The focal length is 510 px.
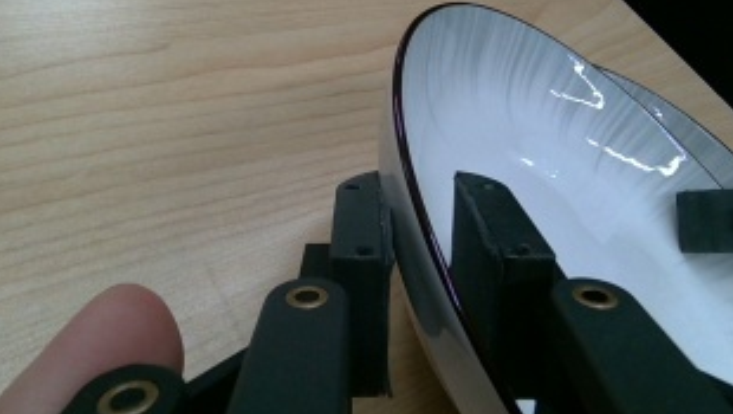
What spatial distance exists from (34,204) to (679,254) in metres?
0.218

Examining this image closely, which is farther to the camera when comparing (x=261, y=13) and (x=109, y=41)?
(x=261, y=13)

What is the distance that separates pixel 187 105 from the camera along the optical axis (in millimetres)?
179

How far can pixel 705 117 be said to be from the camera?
0.331 metres

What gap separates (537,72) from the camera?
191mm

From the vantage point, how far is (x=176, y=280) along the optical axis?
145 millimetres

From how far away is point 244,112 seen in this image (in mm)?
187

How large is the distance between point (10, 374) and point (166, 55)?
0.382 ft

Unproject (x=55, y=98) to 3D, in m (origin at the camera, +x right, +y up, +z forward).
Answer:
(-0.099, 0.035, 0.161)

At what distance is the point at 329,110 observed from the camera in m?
0.203

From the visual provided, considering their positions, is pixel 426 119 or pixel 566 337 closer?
pixel 566 337

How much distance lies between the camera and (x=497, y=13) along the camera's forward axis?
0.586 feet

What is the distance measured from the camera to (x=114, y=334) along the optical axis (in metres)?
0.073

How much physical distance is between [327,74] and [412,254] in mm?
142

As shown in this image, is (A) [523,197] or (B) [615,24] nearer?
(A) [523,197]

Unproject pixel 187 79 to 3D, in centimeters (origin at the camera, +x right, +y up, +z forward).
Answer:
(-6.5, 4.7, 18.5)

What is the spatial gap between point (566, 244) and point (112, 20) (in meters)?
0.187
